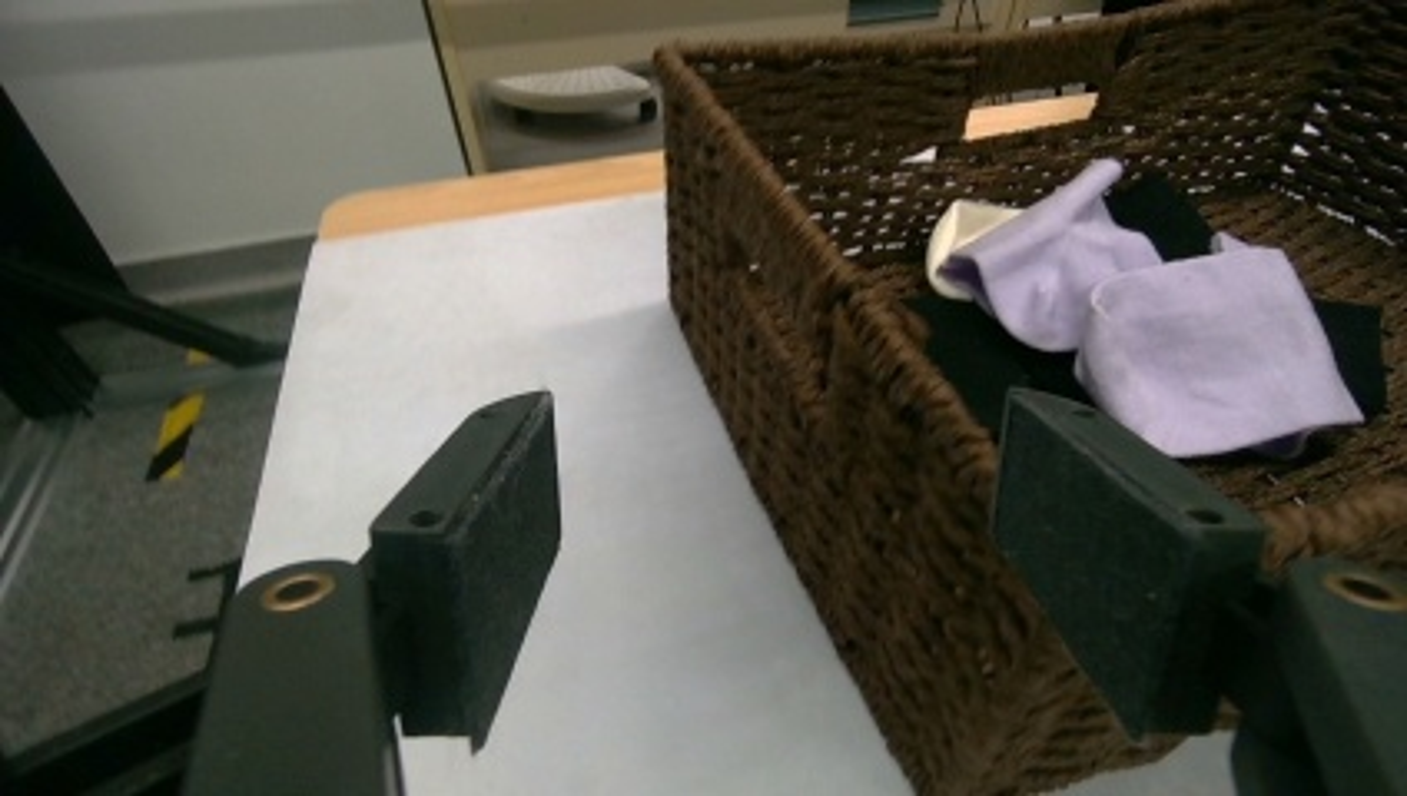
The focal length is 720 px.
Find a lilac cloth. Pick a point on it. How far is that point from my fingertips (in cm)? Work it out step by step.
Where the fingertips would meet: at (769, 439), depth: about 11.2 cm
Lilac cloth: at (1202, 363), depth: about 29.1 cm
Forward = object depth - fingertip depth = 29.1 - 11.2 = 17.9 cm
Right of the fingertips: about 19.4 cm
Down from the fingertips: about -2.0 cm
Distance = sqrt(forward^2 + right^2 + down^2) = sqrt(17.9^2 + 19.4^2 + (-2.0)^2) = 26.5 cm
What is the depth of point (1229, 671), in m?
0.065
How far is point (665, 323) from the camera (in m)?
0.344
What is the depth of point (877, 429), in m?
0.170
